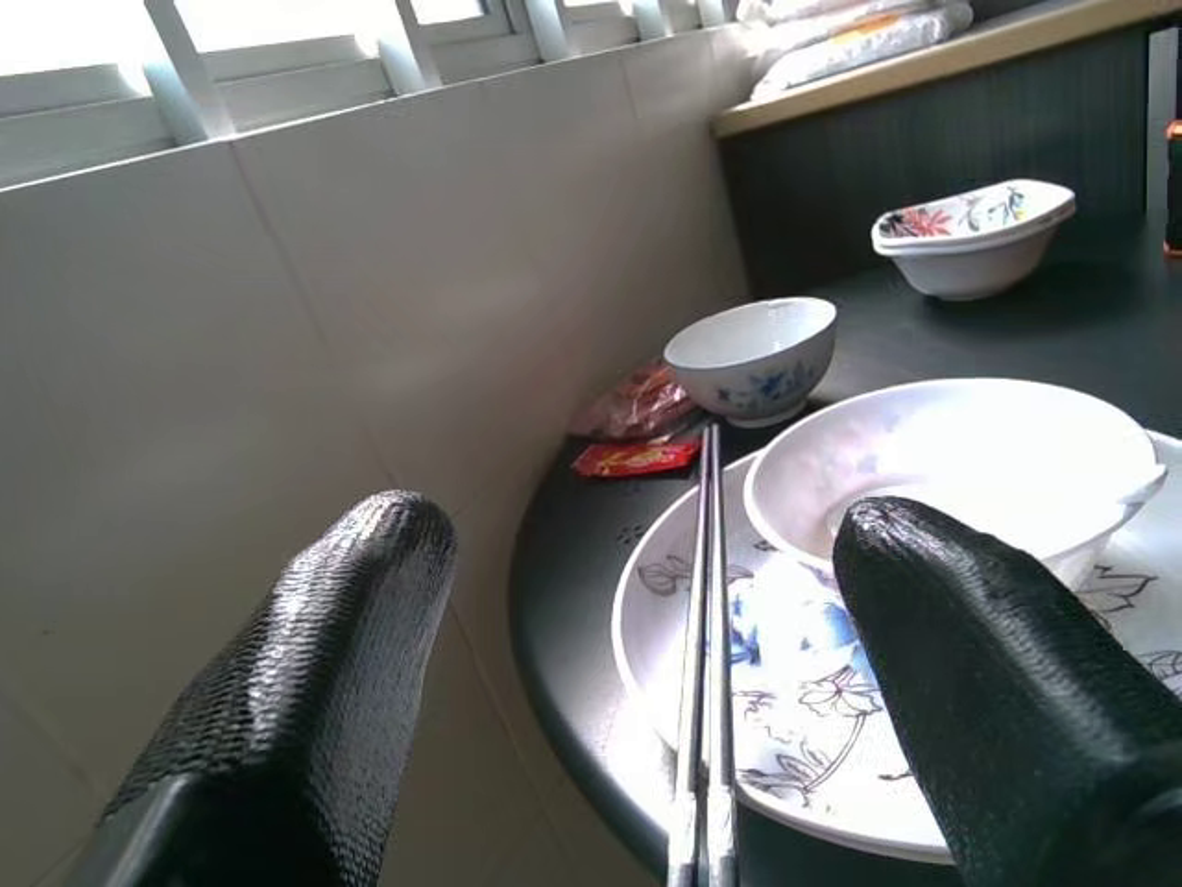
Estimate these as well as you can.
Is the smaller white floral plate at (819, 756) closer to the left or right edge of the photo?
Right
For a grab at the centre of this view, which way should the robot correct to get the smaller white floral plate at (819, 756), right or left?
Right
